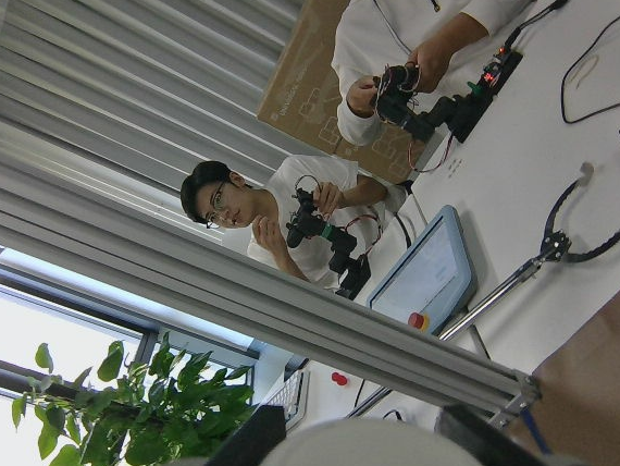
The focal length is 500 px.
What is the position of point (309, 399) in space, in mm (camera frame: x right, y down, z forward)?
(-1, 377, 1143)

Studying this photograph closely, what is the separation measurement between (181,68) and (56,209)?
290.1 cm

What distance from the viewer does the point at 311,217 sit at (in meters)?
1.27

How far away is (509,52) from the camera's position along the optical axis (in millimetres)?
1050

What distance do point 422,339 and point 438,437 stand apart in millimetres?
390

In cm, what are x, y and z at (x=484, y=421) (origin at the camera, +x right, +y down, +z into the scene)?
(4.9, 5.4, 14.1)

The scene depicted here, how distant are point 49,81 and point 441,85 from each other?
2757 millimetres

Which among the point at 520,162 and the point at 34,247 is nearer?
the point at 34,247

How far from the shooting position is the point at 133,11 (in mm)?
2914

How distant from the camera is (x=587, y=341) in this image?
1.647ft

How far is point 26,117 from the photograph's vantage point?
127.20 inches

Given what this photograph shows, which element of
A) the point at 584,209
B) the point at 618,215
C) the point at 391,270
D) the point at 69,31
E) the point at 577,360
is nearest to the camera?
the point at 577,360

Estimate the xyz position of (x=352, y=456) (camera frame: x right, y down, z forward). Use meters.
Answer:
(0.010, 0.052, 0.116)

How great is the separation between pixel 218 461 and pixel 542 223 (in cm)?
73.5

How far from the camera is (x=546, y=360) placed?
0.55 meters

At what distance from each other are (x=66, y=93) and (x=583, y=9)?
3.05 meters

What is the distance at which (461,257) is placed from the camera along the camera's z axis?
0.83 meters

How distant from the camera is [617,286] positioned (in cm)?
58.1

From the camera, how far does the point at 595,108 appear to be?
2.504 feet

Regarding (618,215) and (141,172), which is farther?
(141,172)

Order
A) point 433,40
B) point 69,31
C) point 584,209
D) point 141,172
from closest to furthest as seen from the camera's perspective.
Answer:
point 584,209
point 433,40
point 69,31
point 141,172

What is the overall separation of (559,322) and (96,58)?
3.12 meters

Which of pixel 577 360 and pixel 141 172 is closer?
pixel 577 360
